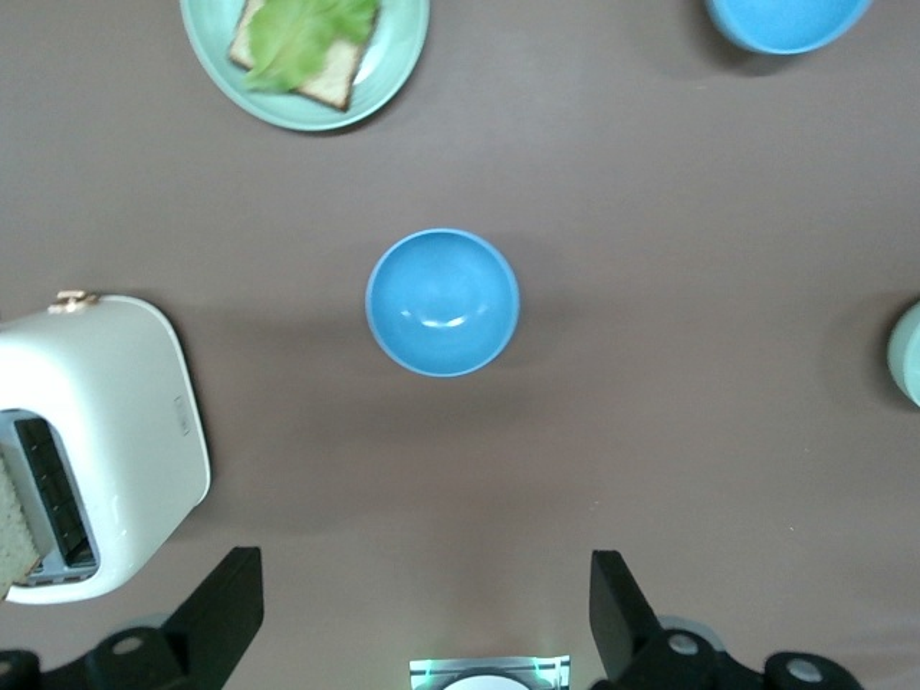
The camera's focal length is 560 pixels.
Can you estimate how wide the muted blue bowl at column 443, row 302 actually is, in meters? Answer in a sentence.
The true width of the muted blue bowl at column 443, row 302 is 0.136 m.

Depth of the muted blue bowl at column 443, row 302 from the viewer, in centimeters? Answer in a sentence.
From the lens, the muted blue bowl at column 443, row 302 is about 53.5 cm away.

